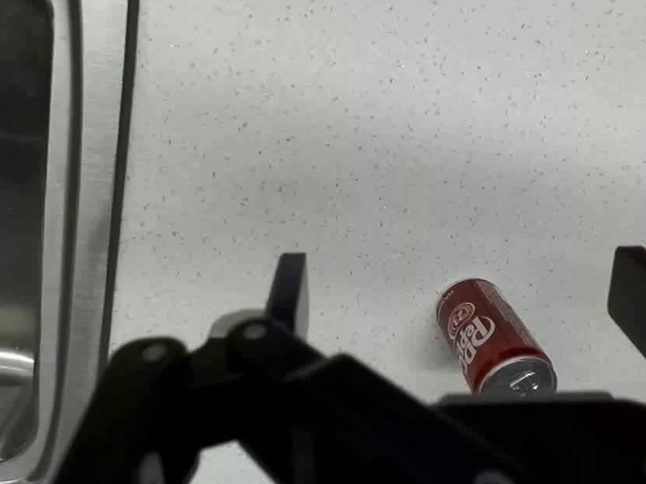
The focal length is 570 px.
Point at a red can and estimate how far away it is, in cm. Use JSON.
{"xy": [505, 361], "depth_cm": 36.6}
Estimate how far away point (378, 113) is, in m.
0.40
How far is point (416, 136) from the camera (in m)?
0.41
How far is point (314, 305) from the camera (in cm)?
45.0
